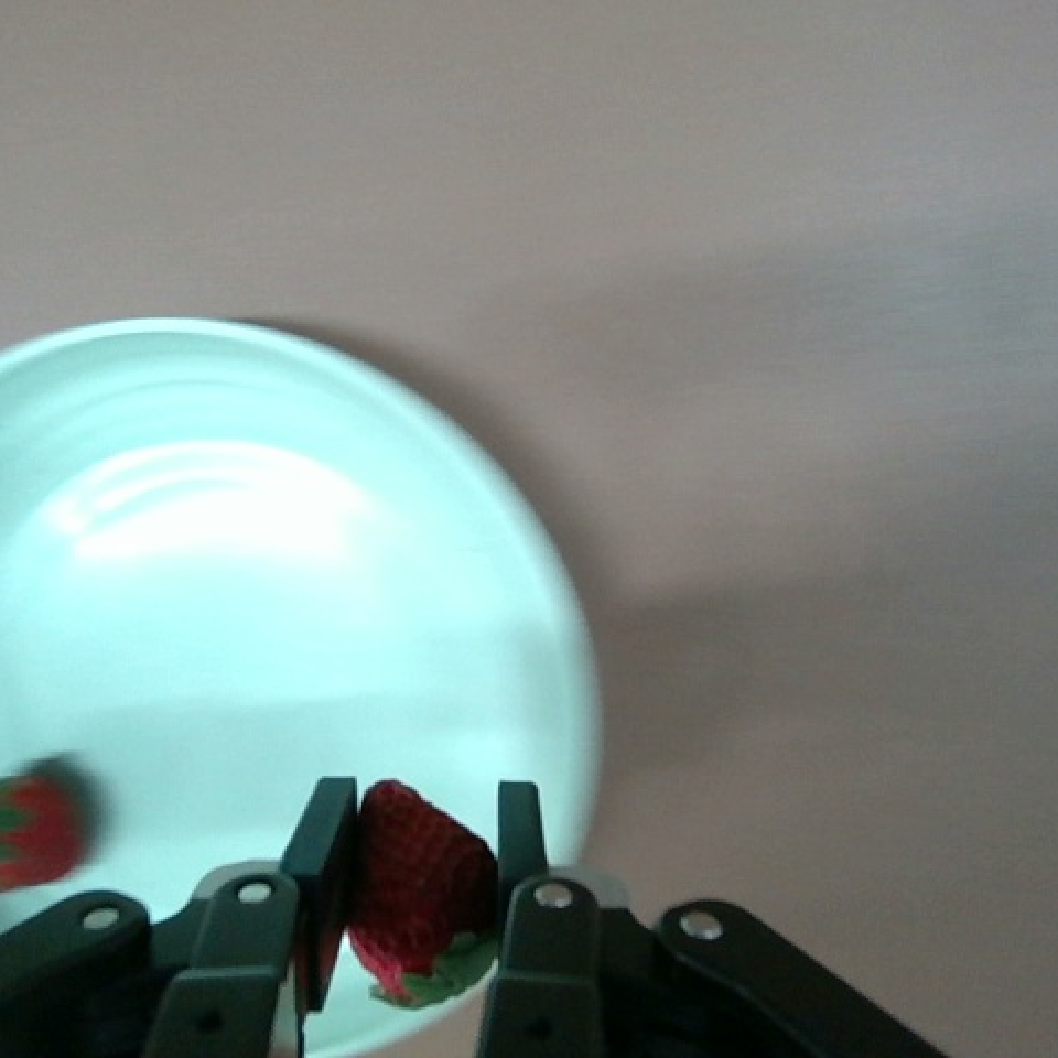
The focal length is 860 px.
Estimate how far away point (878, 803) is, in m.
0.232
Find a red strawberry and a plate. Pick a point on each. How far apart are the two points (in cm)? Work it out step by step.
Red strawberry: at (419, 926), depth ~ 13.4 cm
Plate: at (190, 556), depth ~ 22.8 cm
Gap in the image plane ~ 8.8 cm
Depth gap = 22.8 - 13.4 = 9.4 cm
Straight-line distance = sqrt(gap in the image plane**2 + depth gap**2) = sqrt(8.8**2 + 9.4**2) = 12.9 cm
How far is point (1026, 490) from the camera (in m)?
0.216
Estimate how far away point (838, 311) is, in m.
0.211
